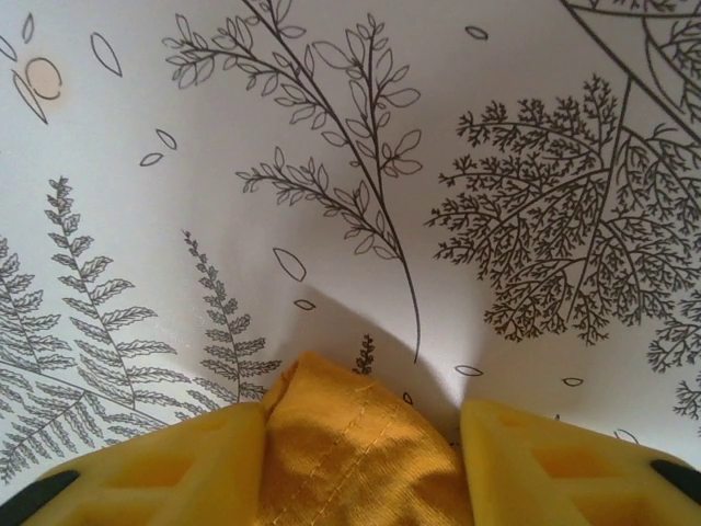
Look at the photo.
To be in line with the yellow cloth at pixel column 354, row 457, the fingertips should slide 0.2 cm left.
